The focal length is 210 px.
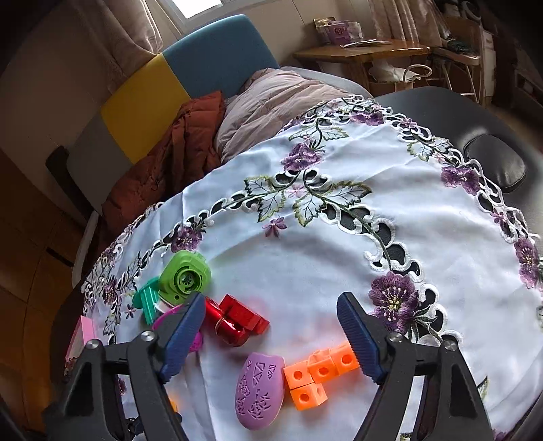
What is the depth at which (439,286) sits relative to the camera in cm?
13.6

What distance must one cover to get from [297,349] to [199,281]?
0.413ft

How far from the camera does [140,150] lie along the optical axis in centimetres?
71.9

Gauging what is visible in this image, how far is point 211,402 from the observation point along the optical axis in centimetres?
15.6

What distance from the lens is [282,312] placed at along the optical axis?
18.9 centimetres

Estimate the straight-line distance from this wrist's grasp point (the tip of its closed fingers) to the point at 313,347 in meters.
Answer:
0.075

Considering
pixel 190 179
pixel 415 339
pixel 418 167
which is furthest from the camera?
pixel 190 179

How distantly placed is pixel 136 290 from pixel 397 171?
41.9cm

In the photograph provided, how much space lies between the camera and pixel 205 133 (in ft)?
1.704

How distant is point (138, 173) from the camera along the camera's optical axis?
0.651 meters

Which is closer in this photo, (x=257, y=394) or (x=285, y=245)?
(x=257, y=394)

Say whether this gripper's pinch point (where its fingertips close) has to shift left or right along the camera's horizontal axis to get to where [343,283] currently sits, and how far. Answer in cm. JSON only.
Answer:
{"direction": "right", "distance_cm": 6.6}

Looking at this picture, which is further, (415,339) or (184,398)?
(184,398)

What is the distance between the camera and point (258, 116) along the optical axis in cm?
44.3

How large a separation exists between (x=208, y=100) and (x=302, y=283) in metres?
0.644

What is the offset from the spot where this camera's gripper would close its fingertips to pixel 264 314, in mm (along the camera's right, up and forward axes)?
(-6, -39, 66)

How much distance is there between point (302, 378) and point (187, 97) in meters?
0.903

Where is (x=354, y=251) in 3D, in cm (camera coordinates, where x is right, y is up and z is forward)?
(8.2, -1.3, 19.1)

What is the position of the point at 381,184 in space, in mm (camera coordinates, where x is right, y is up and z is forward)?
(131, 62, 215)

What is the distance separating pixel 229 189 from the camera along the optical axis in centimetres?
31.9

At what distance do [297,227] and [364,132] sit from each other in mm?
195

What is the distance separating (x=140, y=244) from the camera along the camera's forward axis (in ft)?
1.152

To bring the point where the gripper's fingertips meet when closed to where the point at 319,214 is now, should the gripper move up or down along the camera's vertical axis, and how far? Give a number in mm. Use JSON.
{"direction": "up", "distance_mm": 62}

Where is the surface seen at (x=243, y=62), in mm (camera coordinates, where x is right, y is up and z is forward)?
(-105, 686, 599)

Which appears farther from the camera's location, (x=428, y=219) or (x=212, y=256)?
(x=212, y=256)

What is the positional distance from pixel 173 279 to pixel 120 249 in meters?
0.296

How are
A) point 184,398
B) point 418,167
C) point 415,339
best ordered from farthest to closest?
1. point 418,167
2. point 184,398
3. point 415,339
